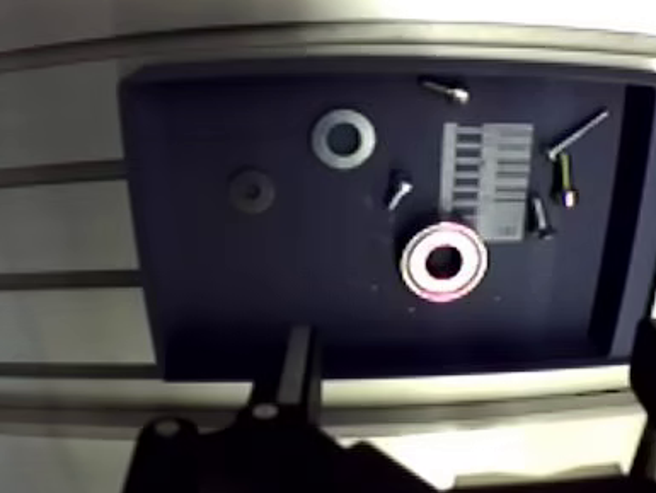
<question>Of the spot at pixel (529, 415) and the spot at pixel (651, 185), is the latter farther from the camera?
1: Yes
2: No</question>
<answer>2</answer>
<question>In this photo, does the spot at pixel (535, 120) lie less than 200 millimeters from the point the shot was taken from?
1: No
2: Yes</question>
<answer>1</answer>
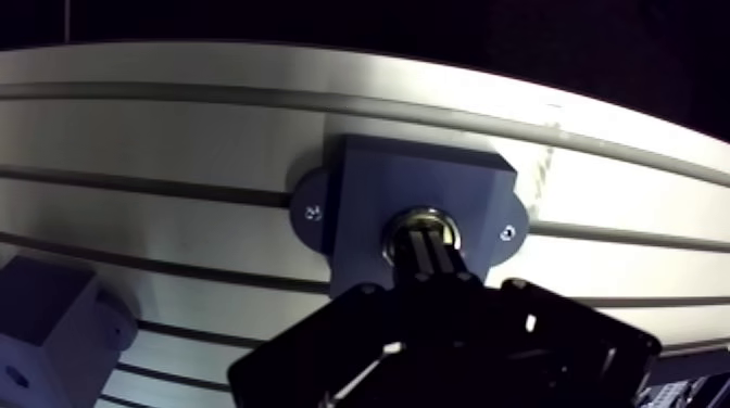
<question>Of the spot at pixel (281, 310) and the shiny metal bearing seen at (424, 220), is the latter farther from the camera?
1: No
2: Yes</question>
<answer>1</answer>
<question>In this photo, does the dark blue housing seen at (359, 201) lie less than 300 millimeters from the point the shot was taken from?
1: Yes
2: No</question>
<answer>1</answer>
